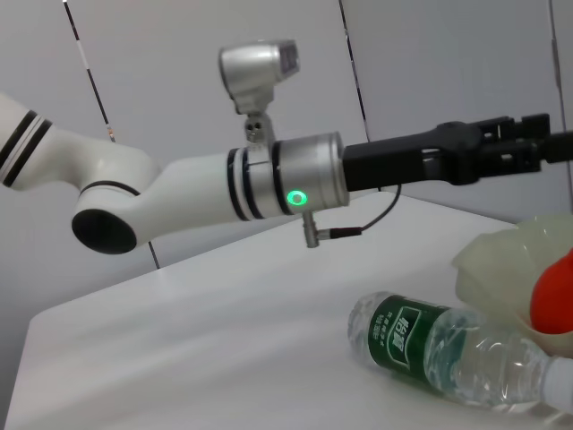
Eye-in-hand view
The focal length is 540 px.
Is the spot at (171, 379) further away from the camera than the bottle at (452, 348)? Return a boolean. True
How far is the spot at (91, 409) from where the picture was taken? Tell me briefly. Depth: 51.1 cm.
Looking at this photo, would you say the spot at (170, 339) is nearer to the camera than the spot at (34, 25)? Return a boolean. True
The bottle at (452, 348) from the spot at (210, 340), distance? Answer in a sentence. They're about 29.1 cm apart.
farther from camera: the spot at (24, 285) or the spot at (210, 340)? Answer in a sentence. The spot at (24, 285) is further.
